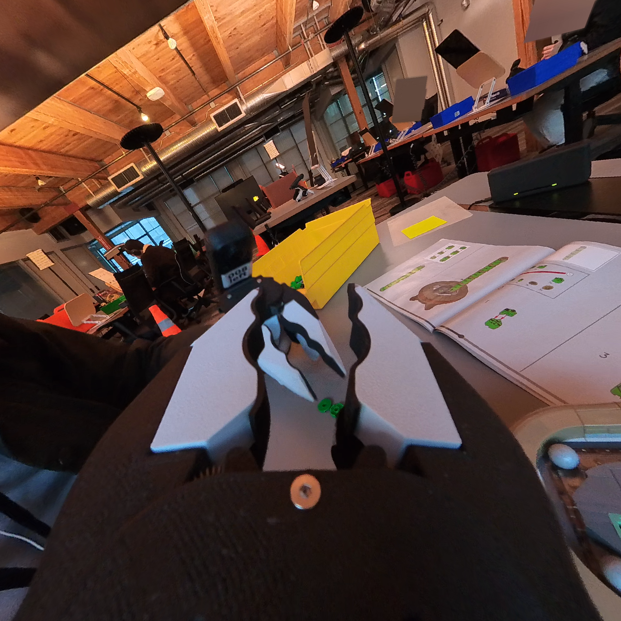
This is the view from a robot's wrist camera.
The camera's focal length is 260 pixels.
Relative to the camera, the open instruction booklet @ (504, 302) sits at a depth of 10.3 inches.
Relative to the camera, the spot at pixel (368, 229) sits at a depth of 22.9 inches.
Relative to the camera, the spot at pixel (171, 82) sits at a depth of 181.4 inches.
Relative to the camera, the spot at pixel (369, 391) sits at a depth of 3.0 inches.
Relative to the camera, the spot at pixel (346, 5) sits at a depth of 181.5 inches.
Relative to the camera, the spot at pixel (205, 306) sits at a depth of 155.4 inches.
